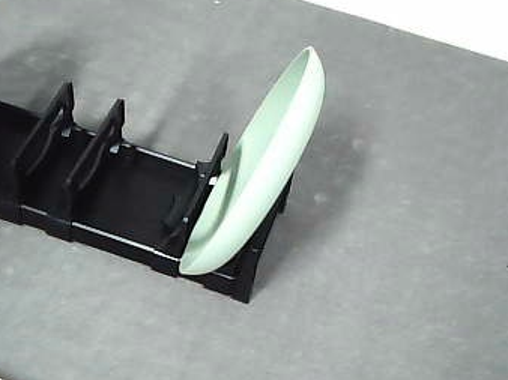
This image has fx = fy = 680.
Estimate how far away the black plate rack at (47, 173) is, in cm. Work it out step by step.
Actual size ≈ 13.0 cm
Edges: (15, 223), (61, 88)
Apparent size = √((61 - 15)² + (223 - 88)²) = 143 px
Depth = focal length · actual size / apparent size = 680 · 13.0 / 143 = 61.8 cm
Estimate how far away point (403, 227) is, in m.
0.647
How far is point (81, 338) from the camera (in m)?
0.554
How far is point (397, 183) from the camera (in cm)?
67.4
